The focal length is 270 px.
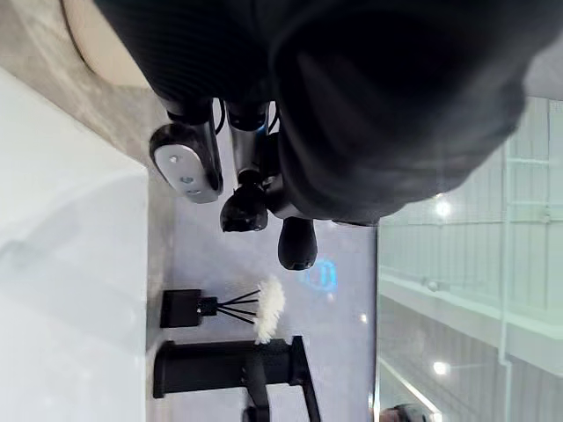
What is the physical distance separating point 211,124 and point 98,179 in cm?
15.4

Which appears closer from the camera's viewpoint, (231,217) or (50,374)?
(231,217)

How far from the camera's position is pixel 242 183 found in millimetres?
107

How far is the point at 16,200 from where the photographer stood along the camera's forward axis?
0.166 m

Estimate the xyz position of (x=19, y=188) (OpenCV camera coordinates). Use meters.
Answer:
(-0.157, -0.019, 0.154)

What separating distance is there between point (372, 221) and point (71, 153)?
6.37 inches

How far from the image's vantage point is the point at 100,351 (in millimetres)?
216

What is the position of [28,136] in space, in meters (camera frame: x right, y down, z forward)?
(-0.111, -0.036, 0.114)

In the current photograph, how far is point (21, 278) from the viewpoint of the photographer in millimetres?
195

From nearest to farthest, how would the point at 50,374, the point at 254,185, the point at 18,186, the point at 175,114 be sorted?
the point at 175,114 < the point at 254,185 < the point at 18,186 < the point at 50,374

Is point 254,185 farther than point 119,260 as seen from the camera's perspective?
No

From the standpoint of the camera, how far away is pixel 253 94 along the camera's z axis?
0.075 metres

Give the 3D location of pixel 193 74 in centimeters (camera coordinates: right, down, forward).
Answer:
(-2.3, -3.6, 6.5)

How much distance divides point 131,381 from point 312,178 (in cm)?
25.9

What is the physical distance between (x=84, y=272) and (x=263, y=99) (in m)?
0.217

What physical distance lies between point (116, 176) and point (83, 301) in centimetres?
10.2

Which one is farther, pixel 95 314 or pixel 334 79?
pixel 95 314

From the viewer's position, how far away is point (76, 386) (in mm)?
210

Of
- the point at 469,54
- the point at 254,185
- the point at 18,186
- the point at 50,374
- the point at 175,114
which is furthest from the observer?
the point at 50,374

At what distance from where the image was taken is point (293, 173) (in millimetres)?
69

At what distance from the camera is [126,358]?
224 mm

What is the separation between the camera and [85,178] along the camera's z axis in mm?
184
